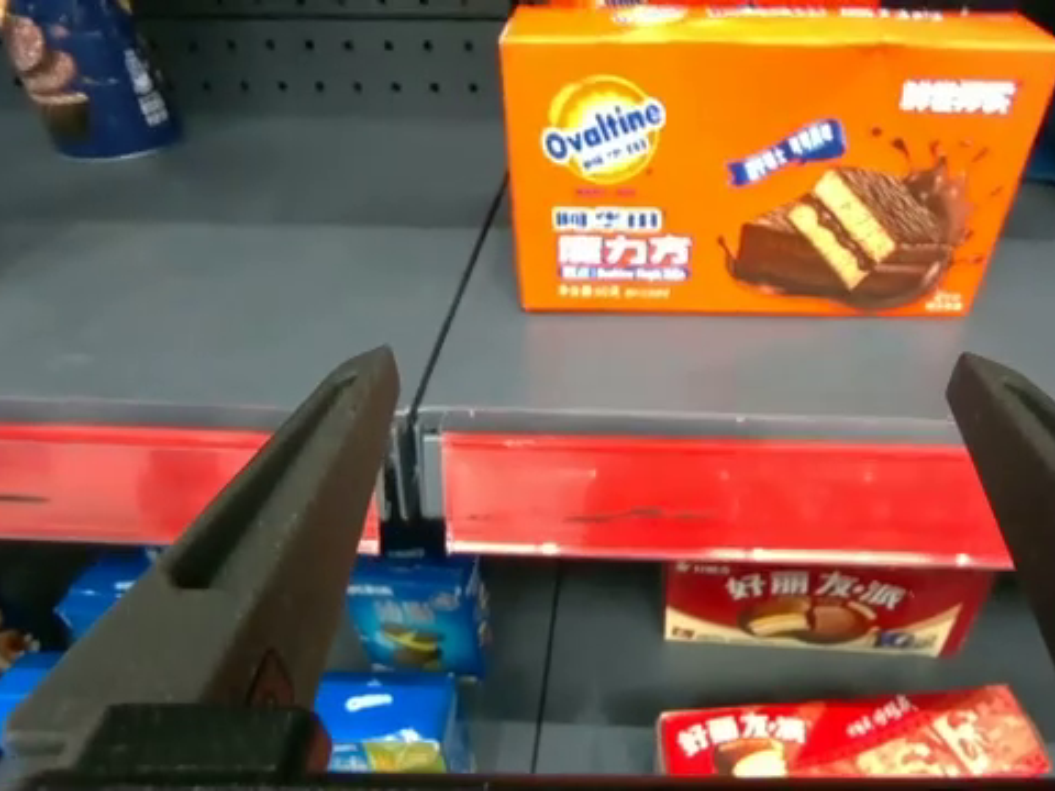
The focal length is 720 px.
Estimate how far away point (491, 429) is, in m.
0.25
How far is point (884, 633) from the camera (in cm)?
61.5
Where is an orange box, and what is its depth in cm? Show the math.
Pixel: (770, 152)
Endpoints: (511, 158), (1023, 164)
Size in pixels = sqrt((1023 - 511)^2 + (164 - 158)^2) = 512 px
True size ≈ 18.2 cm
Distance from the camera = focal length * true size / size in pixels = 720 * 18.2 / 512 = 25.6 cm
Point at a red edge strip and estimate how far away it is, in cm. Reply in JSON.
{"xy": [106, 484], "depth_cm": 24.6}
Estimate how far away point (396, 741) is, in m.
0.45
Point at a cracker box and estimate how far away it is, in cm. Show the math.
Pixel: (891, 611)
Endpoints: (667, 605), (975, 613)
Size in pixels = sqrt((975 - 667)^2 + (613 - 605)^2) = 308 px
True size ≈ 25.6 cm
Distance from the camera = focal length * true size / size in pixels = 720 * 25.6 / 308 = 59.8 cm
